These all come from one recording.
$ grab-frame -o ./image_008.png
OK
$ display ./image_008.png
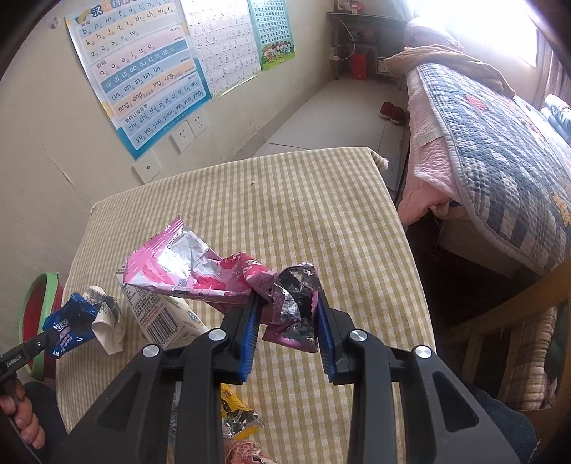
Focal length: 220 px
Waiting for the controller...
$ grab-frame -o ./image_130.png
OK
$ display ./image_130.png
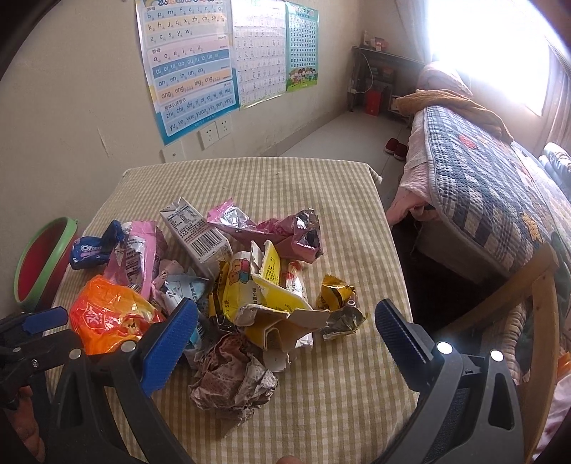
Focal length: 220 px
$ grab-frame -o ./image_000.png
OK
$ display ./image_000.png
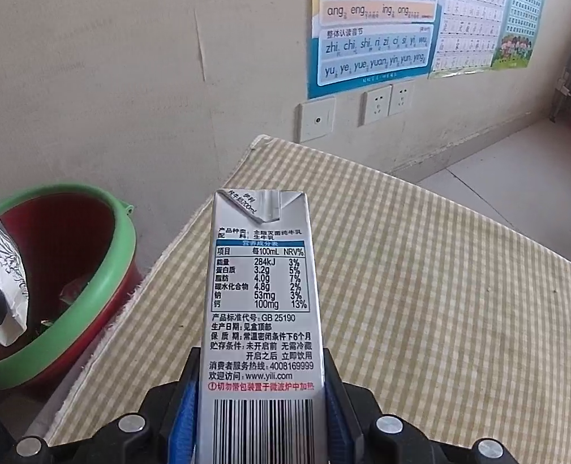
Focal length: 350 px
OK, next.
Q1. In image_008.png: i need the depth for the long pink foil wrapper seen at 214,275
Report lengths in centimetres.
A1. about 12.6 centimeters

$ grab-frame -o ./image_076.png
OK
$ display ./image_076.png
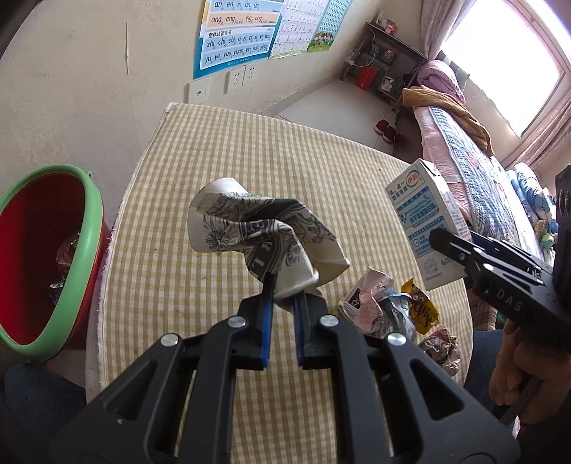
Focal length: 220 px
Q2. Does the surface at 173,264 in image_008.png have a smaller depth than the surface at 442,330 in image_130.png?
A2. yes

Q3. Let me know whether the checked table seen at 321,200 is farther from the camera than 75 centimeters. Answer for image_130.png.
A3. no

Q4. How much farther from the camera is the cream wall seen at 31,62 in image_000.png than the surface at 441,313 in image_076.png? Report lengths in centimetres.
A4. 5.5 centimeters

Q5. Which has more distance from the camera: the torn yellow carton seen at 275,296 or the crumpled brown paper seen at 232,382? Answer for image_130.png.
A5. the torn yellow carton

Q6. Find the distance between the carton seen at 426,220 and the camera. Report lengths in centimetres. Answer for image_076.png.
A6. about 16.4 centimeters

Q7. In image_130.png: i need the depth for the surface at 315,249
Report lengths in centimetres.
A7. about 21.7 centimeters

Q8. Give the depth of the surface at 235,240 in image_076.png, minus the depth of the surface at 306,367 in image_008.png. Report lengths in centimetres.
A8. -5.8 centimeters

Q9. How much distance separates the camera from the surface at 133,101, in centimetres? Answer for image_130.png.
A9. about 43.7 centimeters

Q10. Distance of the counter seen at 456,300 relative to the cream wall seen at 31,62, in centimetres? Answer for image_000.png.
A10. about 53.6 centimeters

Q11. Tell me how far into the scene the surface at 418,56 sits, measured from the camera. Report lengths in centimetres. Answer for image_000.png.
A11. about 71.4 centimeters

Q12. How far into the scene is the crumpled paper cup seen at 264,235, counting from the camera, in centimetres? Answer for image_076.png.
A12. about 10.4 centimeters

